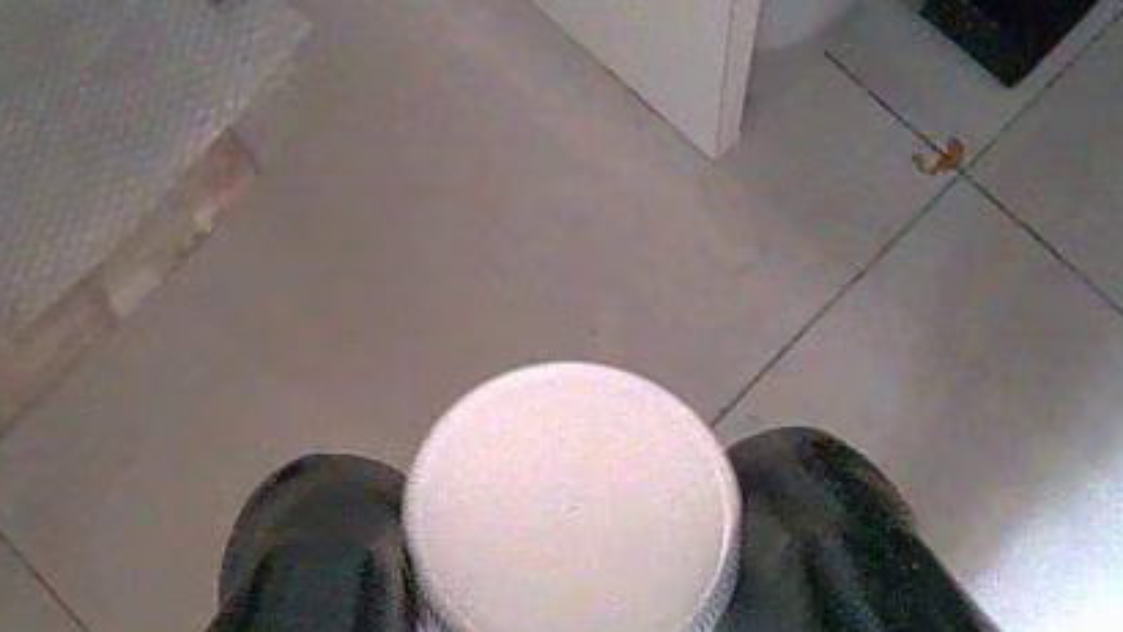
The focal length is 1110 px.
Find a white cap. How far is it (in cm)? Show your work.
Location: (573, 499)
Endpoints: (406, 544), (738, 544)
Apparent span = 738 - 406 = 332 px
True span: about 2.5 cm
Distance from the camera = focal length * true span / apparent span = 1110 * 2.5 / 332 = 8.4 cm
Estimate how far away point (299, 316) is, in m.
0.721
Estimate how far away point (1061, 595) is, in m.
0.628
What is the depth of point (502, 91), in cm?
69.5
